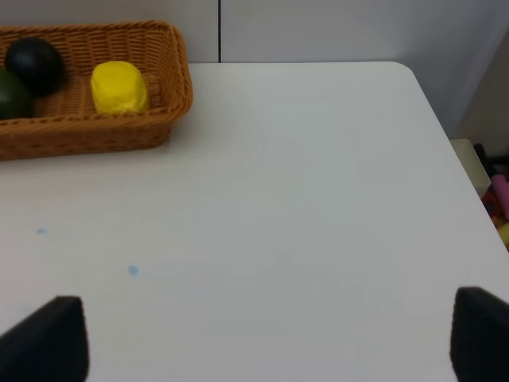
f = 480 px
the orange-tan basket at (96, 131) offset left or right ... 0.165 meters to the left.
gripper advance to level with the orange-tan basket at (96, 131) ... 0.385 meters.
